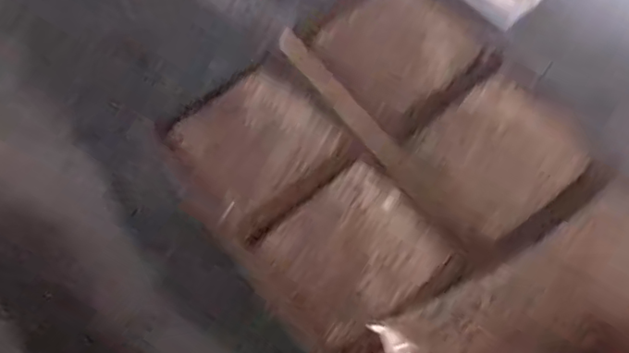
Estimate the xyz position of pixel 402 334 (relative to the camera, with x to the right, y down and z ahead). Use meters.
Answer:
(0.087, 0.156, 0.583)

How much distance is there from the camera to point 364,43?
809mm

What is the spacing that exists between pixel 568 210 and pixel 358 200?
0.832 feet

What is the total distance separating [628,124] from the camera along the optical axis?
3.756 ft

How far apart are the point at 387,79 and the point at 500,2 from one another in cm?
117.3

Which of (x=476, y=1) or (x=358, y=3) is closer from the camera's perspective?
(x=358, y=3)

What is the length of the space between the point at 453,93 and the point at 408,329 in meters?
0.336

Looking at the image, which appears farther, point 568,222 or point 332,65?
point 332,65

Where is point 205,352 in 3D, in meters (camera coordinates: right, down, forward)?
(-0.103, 0.167, 0.562)

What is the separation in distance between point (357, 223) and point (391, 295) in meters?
0.097

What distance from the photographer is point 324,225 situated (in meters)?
0.731

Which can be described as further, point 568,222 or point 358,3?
point 358,3

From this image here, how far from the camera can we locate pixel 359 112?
2.560 ft

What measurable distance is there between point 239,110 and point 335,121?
129 millimetres

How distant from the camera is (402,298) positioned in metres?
0.691

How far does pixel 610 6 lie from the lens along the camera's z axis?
76.01 inches

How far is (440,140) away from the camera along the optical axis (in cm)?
75.2

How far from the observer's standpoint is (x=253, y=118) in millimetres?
789

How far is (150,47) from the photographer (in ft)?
6.731

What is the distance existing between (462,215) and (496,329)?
174 mm

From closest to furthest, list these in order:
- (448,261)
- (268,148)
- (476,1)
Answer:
(448,261)
(268,148)
(476,1)

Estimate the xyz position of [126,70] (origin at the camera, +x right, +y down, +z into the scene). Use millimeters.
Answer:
(-632, -356, 1988)

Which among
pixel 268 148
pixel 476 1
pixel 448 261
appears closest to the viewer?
pixel 448 261
